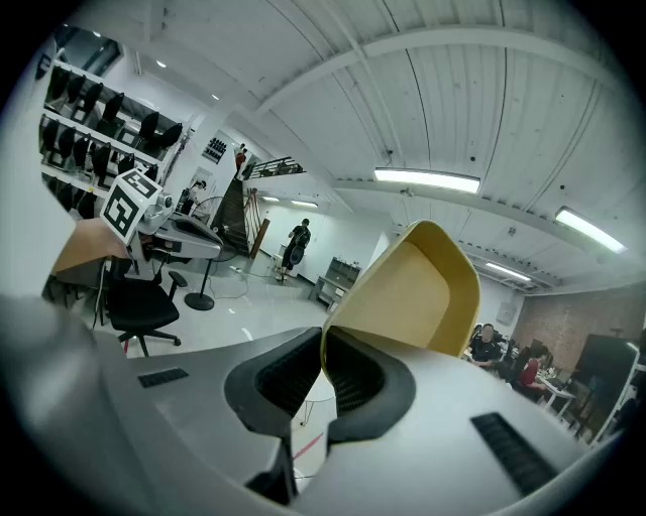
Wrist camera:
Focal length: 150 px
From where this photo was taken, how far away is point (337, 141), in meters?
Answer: 2.12 m
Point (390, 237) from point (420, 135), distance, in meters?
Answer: 3.37 m
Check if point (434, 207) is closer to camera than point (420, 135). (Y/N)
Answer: N
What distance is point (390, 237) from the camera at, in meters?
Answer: 4.47 m
